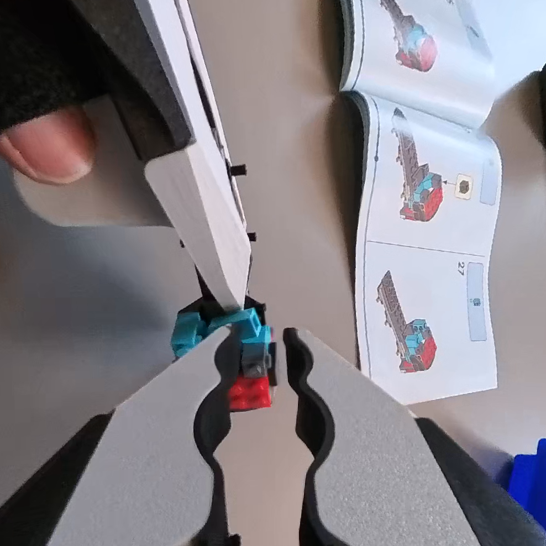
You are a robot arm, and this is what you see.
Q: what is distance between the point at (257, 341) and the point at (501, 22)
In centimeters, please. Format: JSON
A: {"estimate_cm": 37.6}
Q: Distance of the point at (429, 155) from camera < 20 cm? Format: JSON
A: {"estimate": false}
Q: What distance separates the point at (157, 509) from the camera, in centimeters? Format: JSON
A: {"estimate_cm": 6.7}
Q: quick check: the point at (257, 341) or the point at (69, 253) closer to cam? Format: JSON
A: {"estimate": "point at (257, 341)"}
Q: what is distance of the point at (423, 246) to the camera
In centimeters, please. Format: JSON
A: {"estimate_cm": 29.8}
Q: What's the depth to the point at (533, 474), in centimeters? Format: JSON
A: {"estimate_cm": 27.3}
